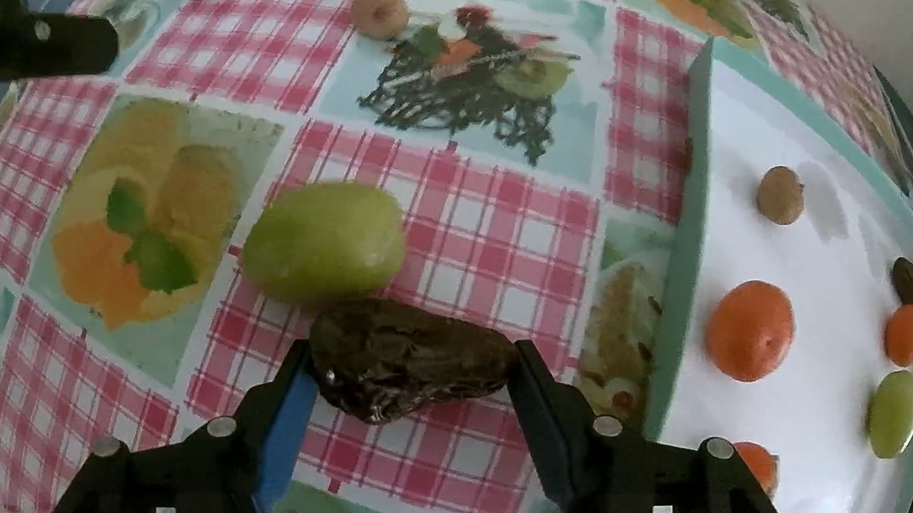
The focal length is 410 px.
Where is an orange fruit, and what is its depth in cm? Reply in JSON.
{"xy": [749, 330], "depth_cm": 9.7}
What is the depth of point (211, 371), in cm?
12.6
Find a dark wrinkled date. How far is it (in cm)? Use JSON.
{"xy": [411, 371], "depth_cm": 9.9}
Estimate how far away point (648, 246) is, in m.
0.137
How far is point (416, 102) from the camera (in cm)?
15.8
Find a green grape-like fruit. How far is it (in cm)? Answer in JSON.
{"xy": [325, 240], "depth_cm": 11.2}
